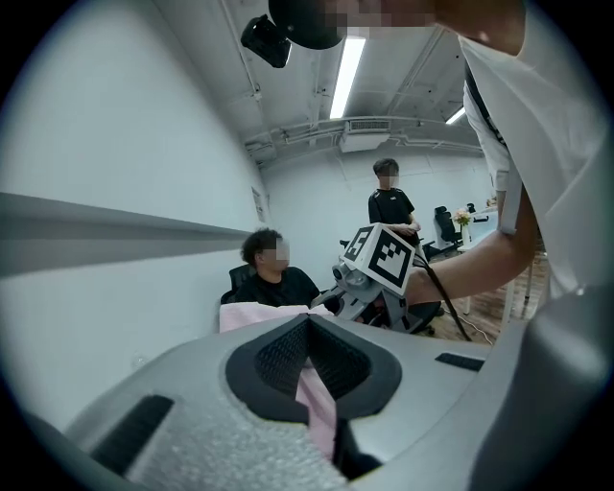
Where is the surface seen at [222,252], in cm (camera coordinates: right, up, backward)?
(-71.1, -5.7, -112.2)

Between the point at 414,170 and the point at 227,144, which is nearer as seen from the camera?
the point at 227,144

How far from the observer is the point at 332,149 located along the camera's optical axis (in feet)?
8.909

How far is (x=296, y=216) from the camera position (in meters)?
2.752

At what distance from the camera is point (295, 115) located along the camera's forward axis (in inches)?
71.10

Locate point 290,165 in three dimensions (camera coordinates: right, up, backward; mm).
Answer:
(-331, 1640, -2716)

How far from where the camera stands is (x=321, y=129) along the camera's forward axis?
214.9 cm

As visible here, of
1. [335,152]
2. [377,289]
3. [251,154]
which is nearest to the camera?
[377,289]

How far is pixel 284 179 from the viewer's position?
272.7 cm

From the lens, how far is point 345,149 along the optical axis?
8.249ft

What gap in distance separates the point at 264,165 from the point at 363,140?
1970mm

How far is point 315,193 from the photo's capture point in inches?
108.08

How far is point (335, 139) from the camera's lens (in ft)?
8.165

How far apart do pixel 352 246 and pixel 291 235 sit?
2.590 m

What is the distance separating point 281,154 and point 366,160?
180.7 centimetres

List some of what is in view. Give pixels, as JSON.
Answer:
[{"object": "pink garment", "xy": [316, 404]}]

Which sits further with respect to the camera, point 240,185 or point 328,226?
point 328,226

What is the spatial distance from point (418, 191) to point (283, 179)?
306.0 cm
